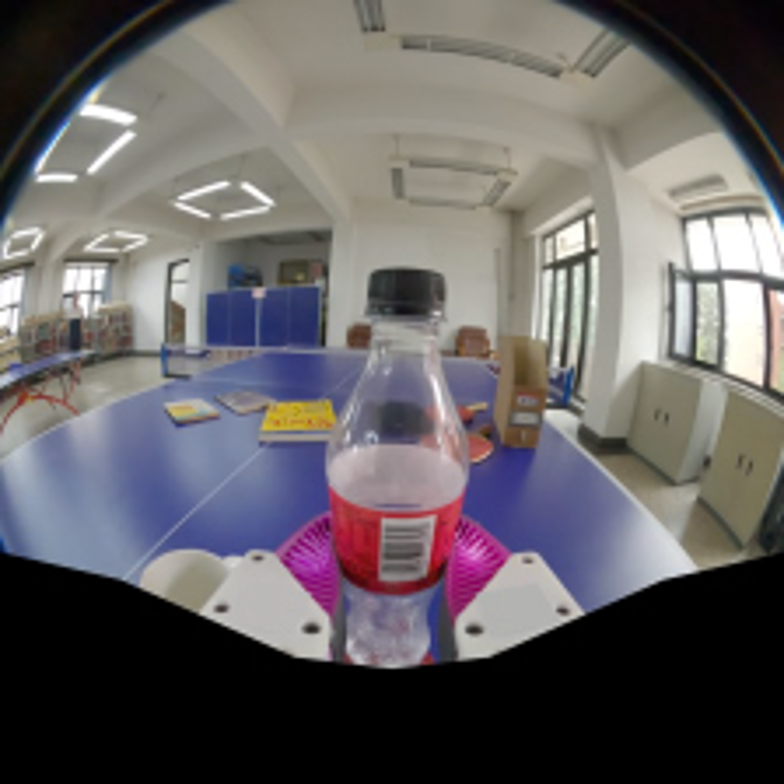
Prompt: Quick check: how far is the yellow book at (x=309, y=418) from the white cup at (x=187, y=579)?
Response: 588 mm

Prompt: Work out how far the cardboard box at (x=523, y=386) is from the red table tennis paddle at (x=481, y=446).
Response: 171 mm

